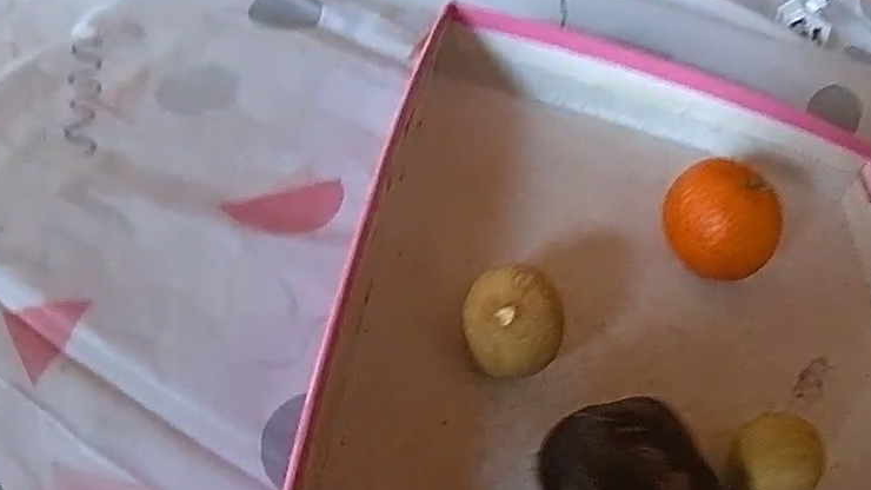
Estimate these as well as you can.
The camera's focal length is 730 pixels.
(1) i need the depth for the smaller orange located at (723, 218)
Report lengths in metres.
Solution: Looks like 0.21 metres.
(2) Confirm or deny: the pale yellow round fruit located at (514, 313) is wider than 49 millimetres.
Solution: nope
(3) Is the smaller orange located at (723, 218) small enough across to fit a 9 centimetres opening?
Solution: yep
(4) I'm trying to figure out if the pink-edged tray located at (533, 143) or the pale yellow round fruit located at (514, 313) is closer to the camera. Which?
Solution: It's the pale yellow round fruit.
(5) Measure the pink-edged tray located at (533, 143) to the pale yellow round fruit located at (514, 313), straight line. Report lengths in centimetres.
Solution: approx 10 centimetres
